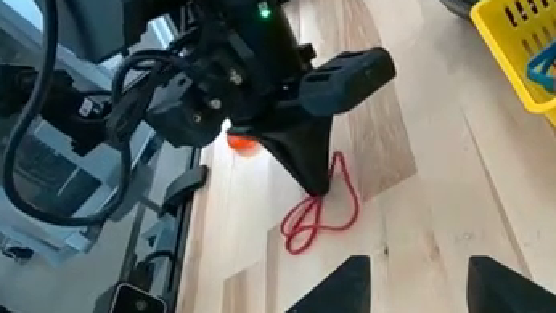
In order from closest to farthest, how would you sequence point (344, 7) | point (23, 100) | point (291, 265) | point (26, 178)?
point (291, 265) → point (344, 7) → point (23, 100) → point (26, 178)

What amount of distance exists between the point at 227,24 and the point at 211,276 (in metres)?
0.21

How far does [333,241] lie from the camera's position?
1.180 feet

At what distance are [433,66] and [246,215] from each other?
198 mm

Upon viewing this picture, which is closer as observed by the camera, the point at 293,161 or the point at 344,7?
the point at 293,161

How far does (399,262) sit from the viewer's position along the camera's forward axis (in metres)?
0.31

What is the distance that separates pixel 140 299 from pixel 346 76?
0.815 ft

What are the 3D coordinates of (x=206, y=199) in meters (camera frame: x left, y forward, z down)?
(0.066, 0.518, 0.042)

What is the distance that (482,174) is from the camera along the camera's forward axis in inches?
11.88

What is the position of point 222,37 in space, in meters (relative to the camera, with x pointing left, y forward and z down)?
(0.031, 0.324, -0.070)

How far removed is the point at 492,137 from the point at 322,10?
13.53 inches

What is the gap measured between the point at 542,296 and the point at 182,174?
0.53 metres

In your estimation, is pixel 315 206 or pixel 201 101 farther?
pixel 315 206

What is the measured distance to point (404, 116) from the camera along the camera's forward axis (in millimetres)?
389

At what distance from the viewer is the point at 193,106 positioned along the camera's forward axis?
30.9cm

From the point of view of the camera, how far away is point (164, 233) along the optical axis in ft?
1.73

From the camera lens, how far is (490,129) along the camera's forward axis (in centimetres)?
31.9

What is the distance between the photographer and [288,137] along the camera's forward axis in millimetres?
354

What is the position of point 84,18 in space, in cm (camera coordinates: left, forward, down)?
(9.4, 28.5, -6.8)

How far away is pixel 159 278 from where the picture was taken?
0.47 meters

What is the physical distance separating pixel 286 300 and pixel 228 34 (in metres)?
0.18

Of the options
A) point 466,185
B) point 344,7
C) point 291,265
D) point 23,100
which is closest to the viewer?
point 466,185
